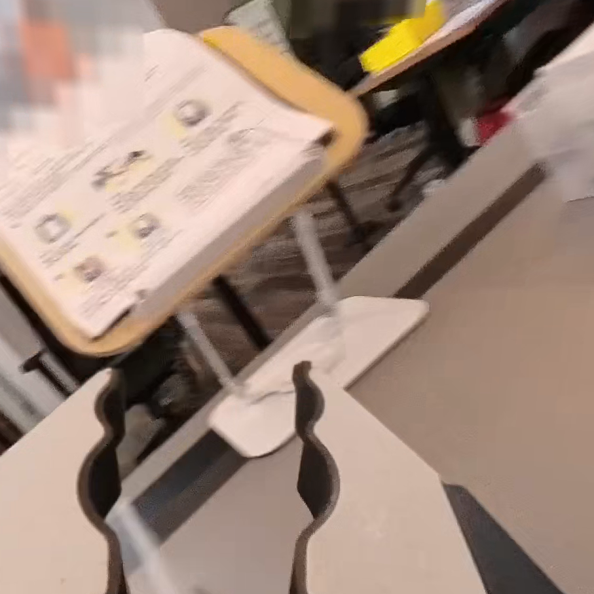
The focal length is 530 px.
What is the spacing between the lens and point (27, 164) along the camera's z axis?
0.554 metres

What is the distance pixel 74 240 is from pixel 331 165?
244 mm

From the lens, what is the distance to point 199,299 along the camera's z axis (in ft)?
15.335

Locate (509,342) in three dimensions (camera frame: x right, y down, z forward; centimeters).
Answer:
(15.5, 3.9, 42.7)

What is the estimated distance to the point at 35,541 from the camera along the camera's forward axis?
69mm

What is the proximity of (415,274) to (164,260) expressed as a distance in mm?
287

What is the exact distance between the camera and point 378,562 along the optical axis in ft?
0.240

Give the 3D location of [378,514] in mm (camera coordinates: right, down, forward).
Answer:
(13, 35, 83)

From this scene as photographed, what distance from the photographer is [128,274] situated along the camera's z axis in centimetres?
47.1

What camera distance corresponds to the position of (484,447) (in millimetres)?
343

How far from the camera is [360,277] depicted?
70.8cm

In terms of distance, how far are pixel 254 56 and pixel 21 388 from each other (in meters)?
3.720

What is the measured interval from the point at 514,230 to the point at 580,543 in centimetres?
37.5

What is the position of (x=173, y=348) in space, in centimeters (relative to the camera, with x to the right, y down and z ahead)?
(-43.6, 17.7, 182.4)

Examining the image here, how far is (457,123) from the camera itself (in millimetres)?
3025

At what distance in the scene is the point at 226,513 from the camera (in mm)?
425
